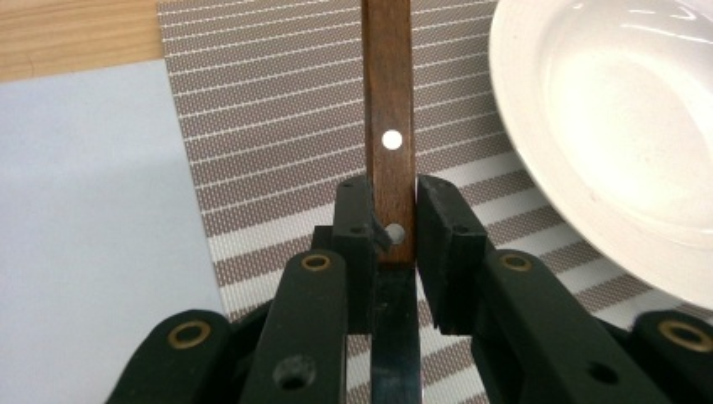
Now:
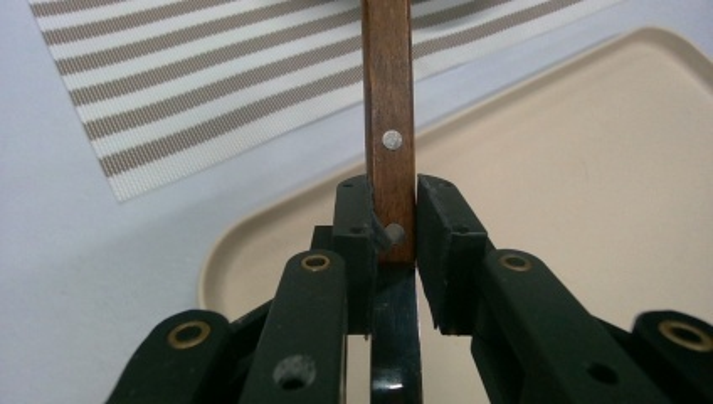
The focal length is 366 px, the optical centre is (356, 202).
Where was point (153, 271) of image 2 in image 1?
out of view
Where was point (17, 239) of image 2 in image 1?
out of view
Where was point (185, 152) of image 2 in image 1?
out of view
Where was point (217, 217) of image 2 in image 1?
out of view
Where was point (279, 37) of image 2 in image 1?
hidden
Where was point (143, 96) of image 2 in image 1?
out of view
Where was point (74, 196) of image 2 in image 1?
out of view
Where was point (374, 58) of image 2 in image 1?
moved
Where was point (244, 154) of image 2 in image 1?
out of view
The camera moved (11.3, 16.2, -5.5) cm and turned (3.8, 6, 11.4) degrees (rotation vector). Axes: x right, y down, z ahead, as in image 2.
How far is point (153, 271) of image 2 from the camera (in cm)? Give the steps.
Same point in image 1: out of view, so can't triangulate
Estimated depth ≈ 16.1 cm
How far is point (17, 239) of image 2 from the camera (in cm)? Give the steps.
Same point in image 1: out of view, so can't triangulate
Estimated depth ≈ 15.7 cm
